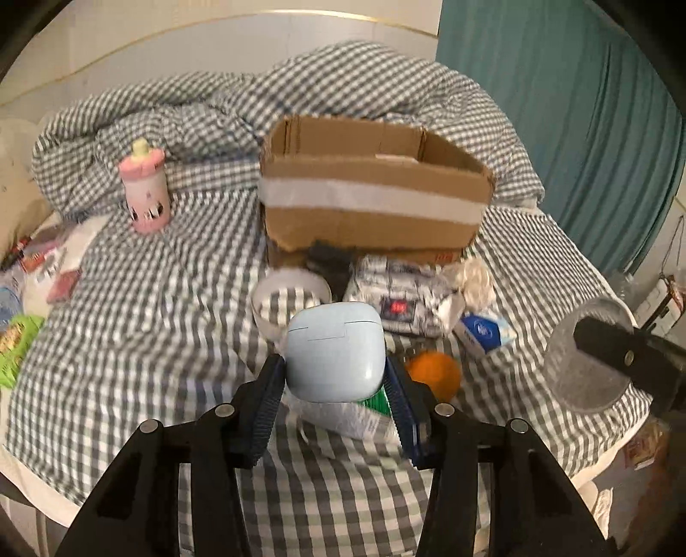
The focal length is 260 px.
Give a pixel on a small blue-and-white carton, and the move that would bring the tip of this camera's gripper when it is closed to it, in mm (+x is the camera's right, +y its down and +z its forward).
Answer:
[484, 334], offset (168, 13, 127)

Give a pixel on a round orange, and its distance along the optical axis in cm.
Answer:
(433,372), 20.6 cm

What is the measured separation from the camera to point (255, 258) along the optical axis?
1.100 ft

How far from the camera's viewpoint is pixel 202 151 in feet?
1.344

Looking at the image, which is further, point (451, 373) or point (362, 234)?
point (362, 234)

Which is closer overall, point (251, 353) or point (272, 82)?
point (251, 353)

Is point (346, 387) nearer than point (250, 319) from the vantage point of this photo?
Yes

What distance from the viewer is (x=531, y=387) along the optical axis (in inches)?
9.08

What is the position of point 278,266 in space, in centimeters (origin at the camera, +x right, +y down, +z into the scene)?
(-6.9, -3.1, 32.3)

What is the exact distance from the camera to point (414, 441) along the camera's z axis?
0.212 ft

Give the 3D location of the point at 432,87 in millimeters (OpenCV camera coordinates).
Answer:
(213, -440, 410)

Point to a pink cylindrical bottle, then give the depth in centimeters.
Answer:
(145, 188), 32.8 centimeters

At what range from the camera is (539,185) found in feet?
1.656

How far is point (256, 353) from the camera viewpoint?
9.49 inches

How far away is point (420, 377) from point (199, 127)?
0.523 meters

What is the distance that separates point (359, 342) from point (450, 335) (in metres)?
0.213

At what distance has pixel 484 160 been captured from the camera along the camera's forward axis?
46.3cm

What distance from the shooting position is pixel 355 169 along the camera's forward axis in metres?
0.234

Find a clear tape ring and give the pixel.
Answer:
[291, 300]

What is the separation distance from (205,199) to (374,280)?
15.18 inches

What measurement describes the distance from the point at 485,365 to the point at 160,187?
0.545 m
